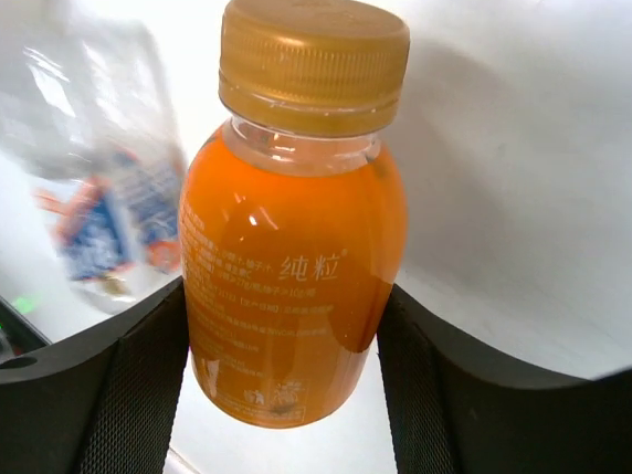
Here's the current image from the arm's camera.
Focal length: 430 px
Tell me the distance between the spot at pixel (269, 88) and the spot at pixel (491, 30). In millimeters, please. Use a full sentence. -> The direct distance between the spot at pixel (269, 88) and the spot at pixel (491, 30) works out to 112 mm.
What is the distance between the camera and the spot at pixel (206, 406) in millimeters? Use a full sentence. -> The spot at pixel (206, 406) lies at roughly 386 mm from the camera.
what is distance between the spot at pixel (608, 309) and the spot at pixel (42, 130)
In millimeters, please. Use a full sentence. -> Measured point to point, the spot at pixel (608, 309) and the spot at pixel (42, 130) are 371 mm apart.
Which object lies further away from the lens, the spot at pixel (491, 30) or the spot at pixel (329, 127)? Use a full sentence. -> Of the pair the spot at pixel (491, 30) and the spot at pixel (329, 127), the one farther out is the spot at pixel (491, 30).
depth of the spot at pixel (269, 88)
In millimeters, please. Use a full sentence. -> Relative to the camera, the spot at pixel (269, 88) sits at a depth of 80 mm.
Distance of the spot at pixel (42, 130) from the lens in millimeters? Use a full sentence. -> The distance from the camera to the spot at pixel (42, 130) is 318 mm.
